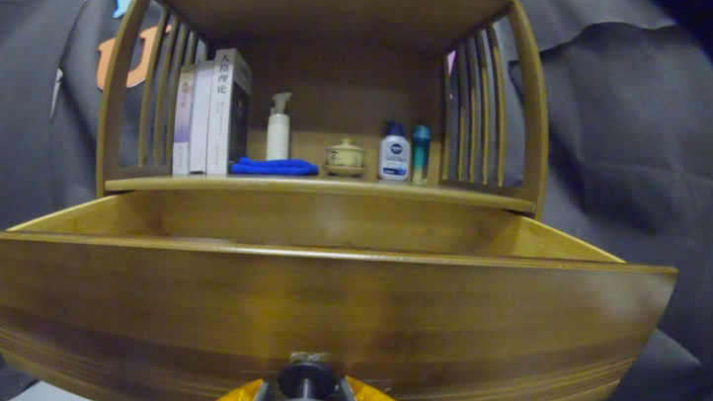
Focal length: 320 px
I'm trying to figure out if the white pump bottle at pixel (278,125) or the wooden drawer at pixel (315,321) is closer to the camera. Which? the wooden drawer
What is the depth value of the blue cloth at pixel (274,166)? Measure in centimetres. 52.5 cm
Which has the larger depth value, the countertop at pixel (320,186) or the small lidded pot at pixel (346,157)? the small lidded pot
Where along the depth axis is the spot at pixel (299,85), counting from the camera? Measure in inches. 25.8 in
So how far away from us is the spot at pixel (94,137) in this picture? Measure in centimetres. 82.9 cm
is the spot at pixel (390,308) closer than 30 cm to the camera yep
